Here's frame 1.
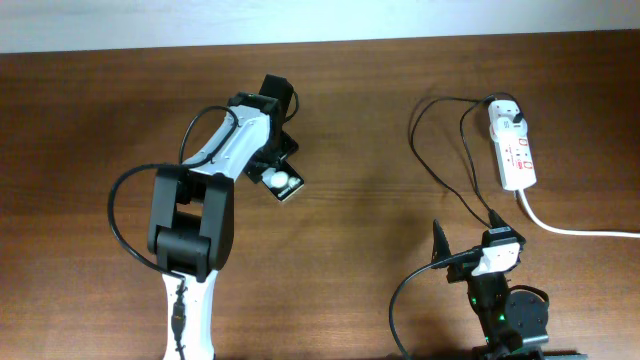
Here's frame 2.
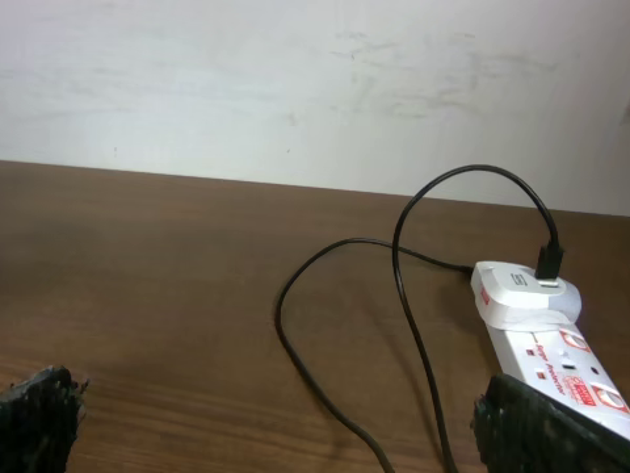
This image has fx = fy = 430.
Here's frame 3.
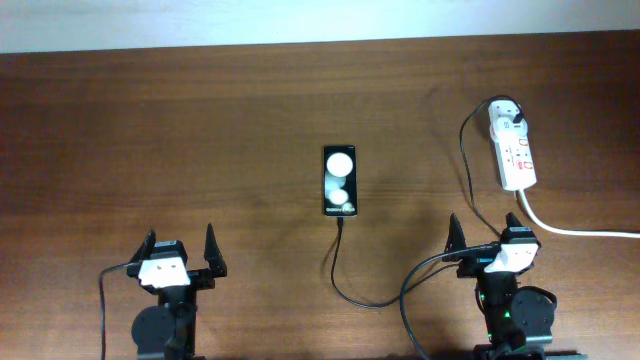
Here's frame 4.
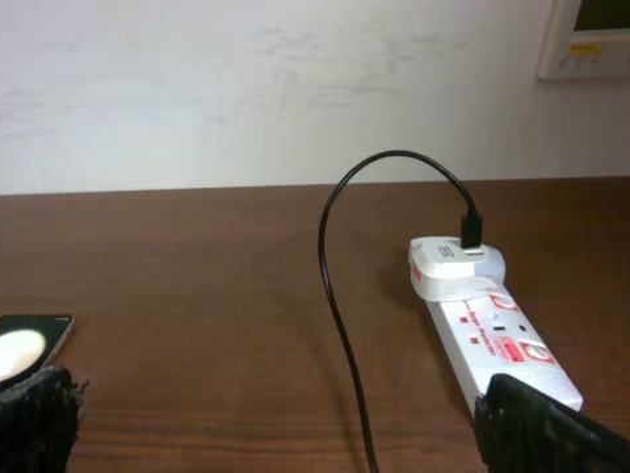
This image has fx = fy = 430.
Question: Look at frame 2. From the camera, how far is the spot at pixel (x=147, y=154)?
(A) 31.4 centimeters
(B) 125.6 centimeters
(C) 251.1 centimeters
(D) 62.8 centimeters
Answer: (D)

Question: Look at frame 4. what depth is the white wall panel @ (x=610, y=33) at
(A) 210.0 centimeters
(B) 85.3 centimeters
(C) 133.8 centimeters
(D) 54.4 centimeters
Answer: (D)

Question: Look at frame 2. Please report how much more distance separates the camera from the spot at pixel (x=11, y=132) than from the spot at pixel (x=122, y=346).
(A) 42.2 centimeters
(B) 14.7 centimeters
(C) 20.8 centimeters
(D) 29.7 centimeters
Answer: (D)

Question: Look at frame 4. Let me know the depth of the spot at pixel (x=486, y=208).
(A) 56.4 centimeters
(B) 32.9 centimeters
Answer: (A)

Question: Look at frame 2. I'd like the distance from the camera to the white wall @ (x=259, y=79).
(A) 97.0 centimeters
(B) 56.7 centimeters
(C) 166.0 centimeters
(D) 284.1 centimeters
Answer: (B)

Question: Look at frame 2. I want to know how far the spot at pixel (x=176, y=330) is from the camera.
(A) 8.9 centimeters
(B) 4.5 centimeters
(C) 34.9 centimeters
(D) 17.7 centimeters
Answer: (C)

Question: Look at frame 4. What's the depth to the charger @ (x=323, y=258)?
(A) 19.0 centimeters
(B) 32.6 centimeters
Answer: (B)

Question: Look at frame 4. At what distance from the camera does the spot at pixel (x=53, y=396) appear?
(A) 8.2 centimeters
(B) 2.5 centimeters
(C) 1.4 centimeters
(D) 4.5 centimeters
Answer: (A)

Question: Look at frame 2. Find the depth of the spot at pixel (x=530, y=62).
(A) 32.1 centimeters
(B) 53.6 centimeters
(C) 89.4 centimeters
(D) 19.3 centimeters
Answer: (B)

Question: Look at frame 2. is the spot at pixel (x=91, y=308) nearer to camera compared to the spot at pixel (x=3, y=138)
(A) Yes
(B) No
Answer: (A)

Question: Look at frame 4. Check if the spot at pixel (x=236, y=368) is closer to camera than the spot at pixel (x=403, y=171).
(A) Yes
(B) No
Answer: (A)

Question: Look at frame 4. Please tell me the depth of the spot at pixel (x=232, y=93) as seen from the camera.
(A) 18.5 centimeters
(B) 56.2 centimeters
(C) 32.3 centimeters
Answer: (B)

